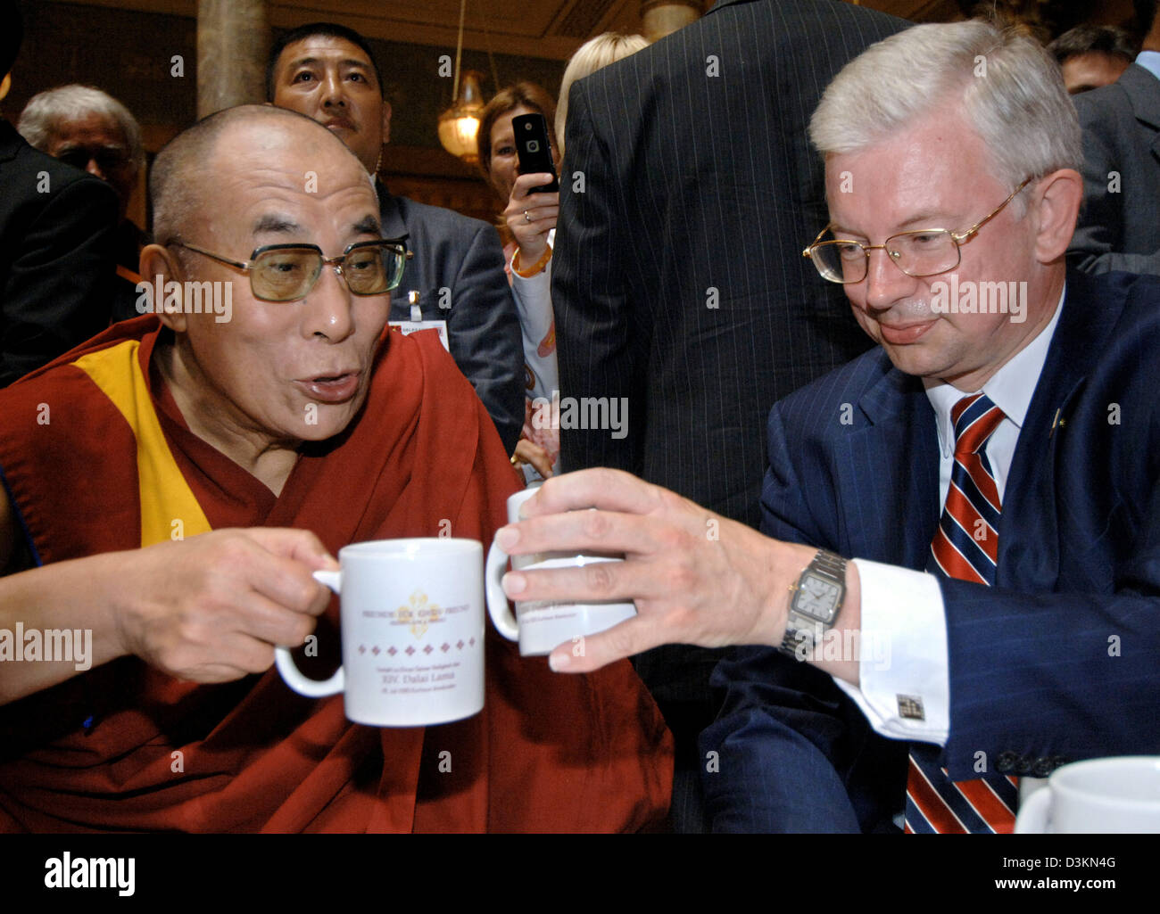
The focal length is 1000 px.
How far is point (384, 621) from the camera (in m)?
0.826
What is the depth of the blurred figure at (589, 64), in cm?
257.0
